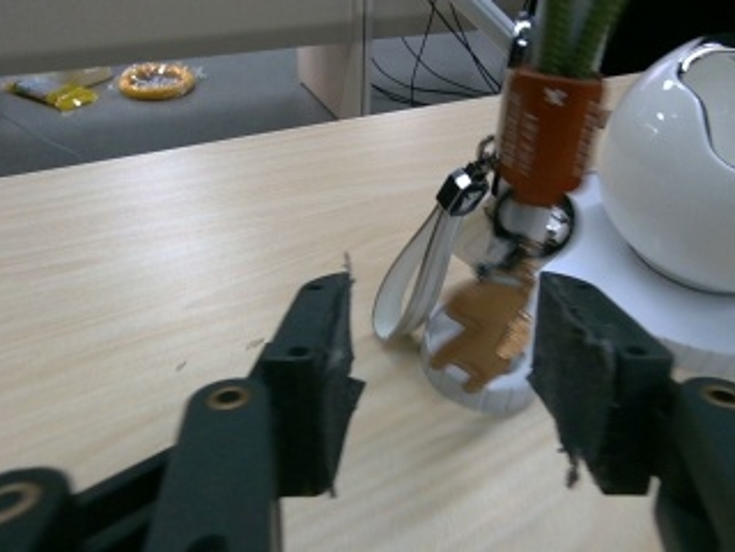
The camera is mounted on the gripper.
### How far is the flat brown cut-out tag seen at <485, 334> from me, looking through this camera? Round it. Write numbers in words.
Seven inches

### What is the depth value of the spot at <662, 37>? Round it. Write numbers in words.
Forty-five inches

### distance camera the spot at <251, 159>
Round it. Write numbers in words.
Fourteen inches

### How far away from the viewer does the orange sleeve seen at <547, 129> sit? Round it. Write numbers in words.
Five inches

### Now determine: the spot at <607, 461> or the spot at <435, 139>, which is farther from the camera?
The spot at <435, 139>

